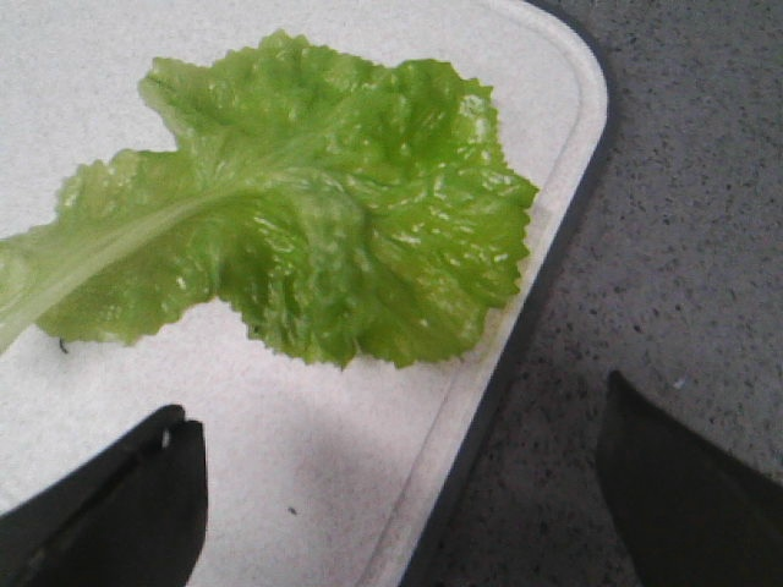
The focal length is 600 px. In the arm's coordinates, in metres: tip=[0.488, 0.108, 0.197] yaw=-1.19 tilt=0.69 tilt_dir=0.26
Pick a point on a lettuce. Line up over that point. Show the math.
Lettuce: at (338, 196)
Going straight down, the gripper lands at: (380, 459)
Offset right in the picture ≈ -0.013 m
Offset up in the picture ≈ 0.072 m
Picture right, in the arm's axes = (cos(yaw), sin(yaw)) = (cos(-1.19), sin(-1.19)) = (0.372, -0.928)
Picture up, in the arm's axes = (-sin(yaw), cos(yaw)) = (0.928, 0.372)
Move = offset right × picture right + offset up × picture up = -0.013 × (0.372, -0.928) + 0.072 × (0.928, 0.372) = (0.062, 0.039) m
Target = tip + move = (0.488, 0.108) + (0.062, 0.039) = (0.550, 0.147) m
Length of the move = √(0.062² + 0.039²) = 0.073 m
Lined up to begin with (within 0.02 m)? 0.073 ≥ 0.02, so no
